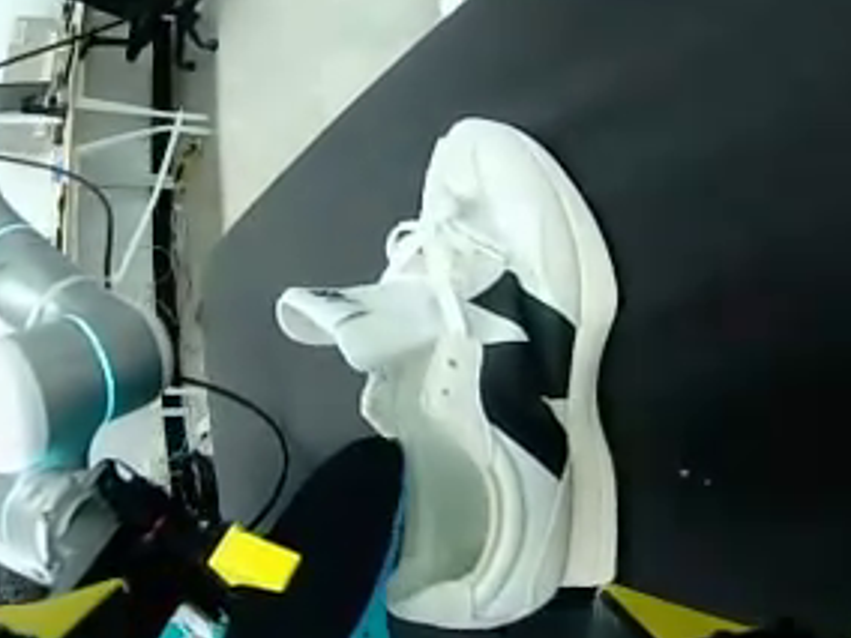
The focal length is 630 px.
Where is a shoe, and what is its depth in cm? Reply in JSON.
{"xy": [474, 342], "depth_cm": 29.1}
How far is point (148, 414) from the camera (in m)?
3.280
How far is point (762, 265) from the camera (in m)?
0.249
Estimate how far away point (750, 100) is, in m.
0.243
